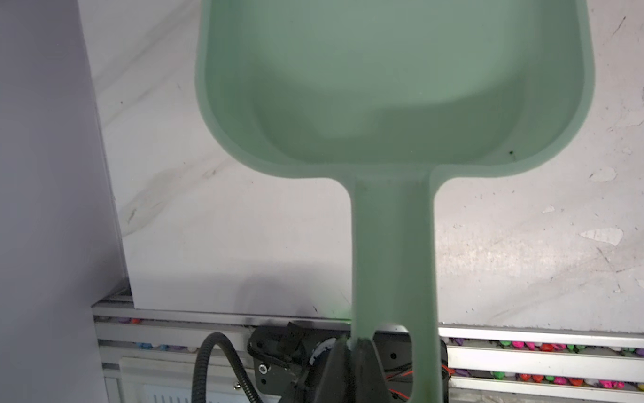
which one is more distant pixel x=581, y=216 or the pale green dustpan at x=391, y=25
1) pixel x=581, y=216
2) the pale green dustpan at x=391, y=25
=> 1)
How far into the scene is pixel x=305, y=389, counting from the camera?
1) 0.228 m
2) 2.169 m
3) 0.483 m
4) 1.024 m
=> 1)
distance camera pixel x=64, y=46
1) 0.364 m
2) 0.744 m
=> 1)
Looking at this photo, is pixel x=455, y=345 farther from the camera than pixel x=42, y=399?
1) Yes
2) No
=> 2)
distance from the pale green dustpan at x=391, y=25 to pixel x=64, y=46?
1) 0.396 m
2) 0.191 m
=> 1)
